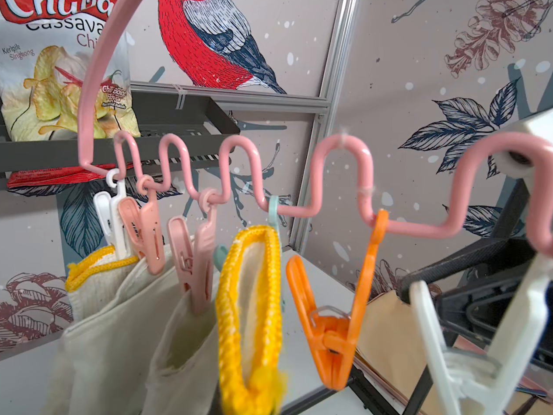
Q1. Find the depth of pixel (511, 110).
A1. About 60.2 cm

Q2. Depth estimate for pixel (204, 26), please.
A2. About 55.1 cm

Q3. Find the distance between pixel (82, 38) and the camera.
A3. About 31.5 cm

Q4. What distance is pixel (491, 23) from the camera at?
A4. About 59.7 cm

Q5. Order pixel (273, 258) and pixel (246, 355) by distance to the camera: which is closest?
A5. Pixel (246, 355)

